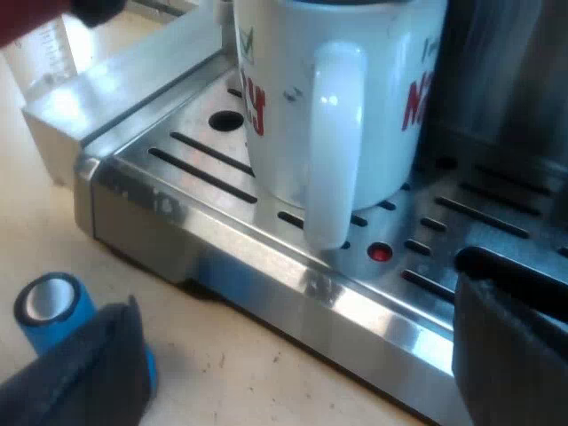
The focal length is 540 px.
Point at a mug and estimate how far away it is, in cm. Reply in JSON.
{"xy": [337, 98], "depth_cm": 16.2}
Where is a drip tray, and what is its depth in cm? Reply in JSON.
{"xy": [266, 266], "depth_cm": 22.5}
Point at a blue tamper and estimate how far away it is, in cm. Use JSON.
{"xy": [53, 311], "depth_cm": 18.8}
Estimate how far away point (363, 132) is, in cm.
20.7
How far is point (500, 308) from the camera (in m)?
0.09
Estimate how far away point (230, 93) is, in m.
0.31
